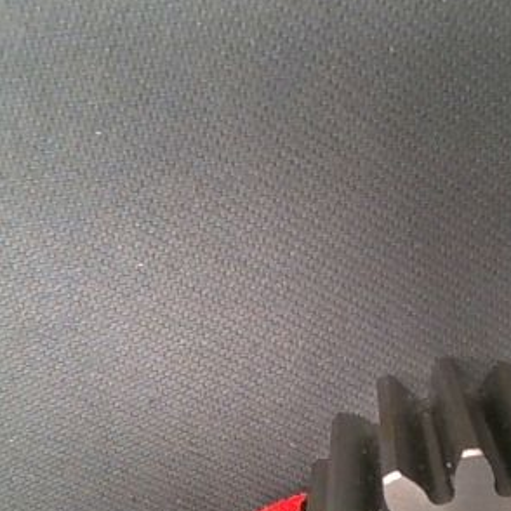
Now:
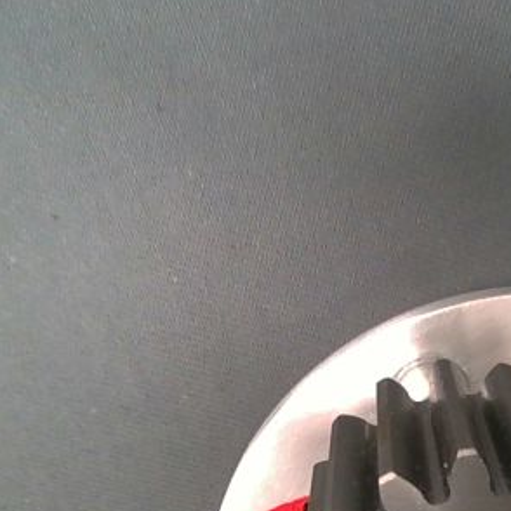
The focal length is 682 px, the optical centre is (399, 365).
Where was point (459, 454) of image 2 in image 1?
moved
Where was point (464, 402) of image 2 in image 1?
on the gripper
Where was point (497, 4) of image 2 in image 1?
out of view
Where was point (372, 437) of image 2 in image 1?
on the gripper
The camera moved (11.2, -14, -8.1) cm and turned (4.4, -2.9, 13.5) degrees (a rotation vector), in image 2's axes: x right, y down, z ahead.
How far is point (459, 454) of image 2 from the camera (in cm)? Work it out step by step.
Same point in image 1: it moved, so can't triangulate
Depth by eye ≈ 7.2 cm
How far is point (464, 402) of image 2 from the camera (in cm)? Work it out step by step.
Same point in image 1: it moves with the camera, so can't triangulate
Depth by eye ≈ 8.6 cm
